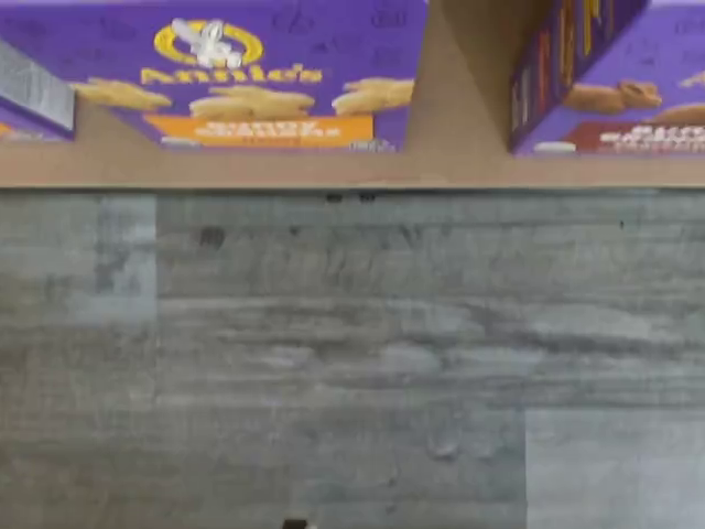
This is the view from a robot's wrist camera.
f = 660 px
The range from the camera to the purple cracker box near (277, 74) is 23.9 cm.
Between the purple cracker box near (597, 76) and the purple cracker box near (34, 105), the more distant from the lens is the purple cracker box near (34, 105).
